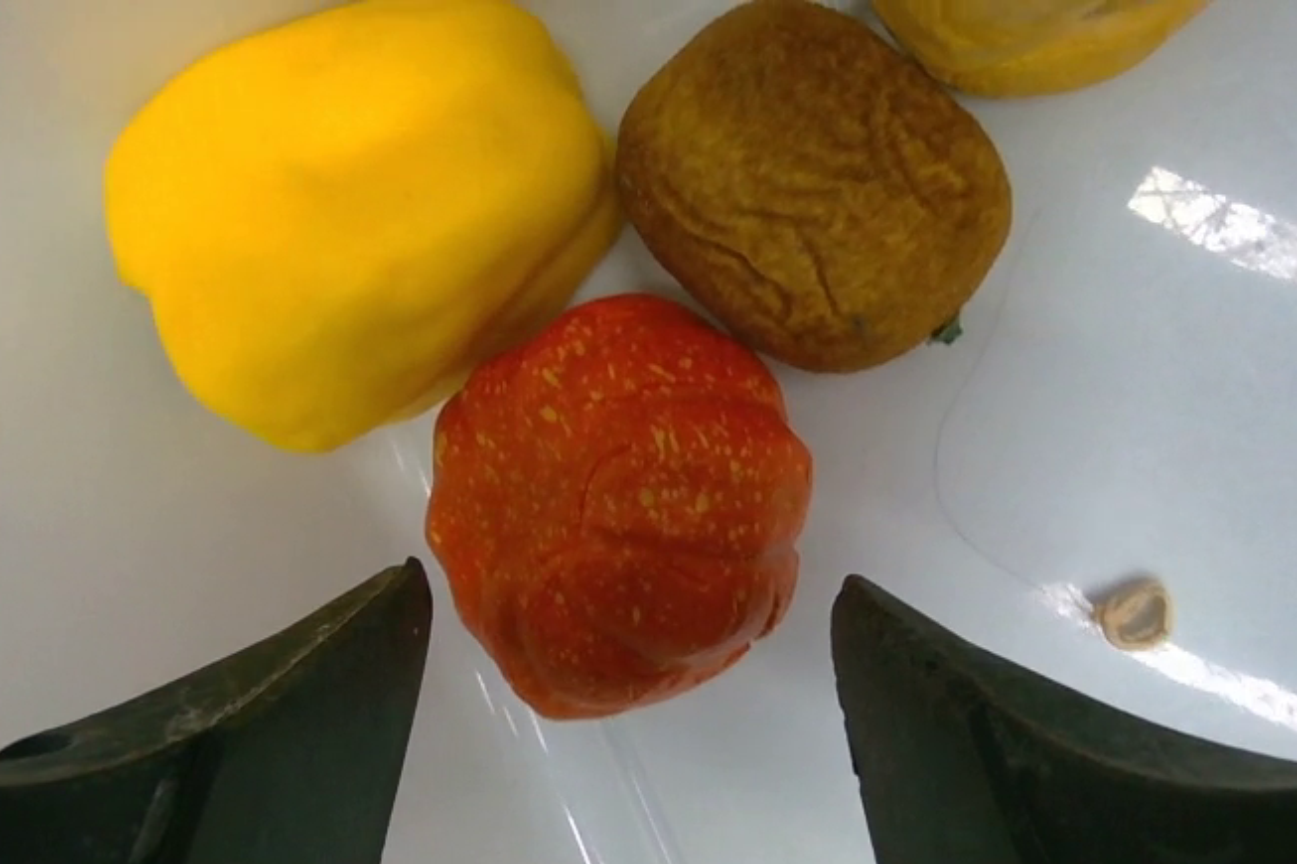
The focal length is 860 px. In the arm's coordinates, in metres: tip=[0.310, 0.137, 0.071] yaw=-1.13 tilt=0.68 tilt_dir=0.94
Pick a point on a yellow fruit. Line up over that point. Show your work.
Yellow fruit: at (364, 209)
Where the gripper would land: (626, 593)
Error right in the picture ≈ -0.045 m
Error up in the picture ≈ 0.064 m
Picture right, in the arm's axes = (cos(yaw), sin(yaw)) = (cos(-1.13), sin(-1.13)) = (0.427, -0.904)
Picture up, in the arm's axes = (-sin(yaw), cos(yaw)) = (0.904, 0.427)
Move = error right × picture right + error up × picture up = -0.045 × (0.427, -0.904) + 0.064 × (0.904, 0.427) = (0.039, 0.068) m
Goal = tip + move = (0.310, 0.137) + (0.039, 0.068) = (0.349, 0.205) m
Distance to move = √(0.039² + 0.068²) = 0.078 m
Lined up before moving (within 0.02 m)? 0.078 ≥ 0.02, so no
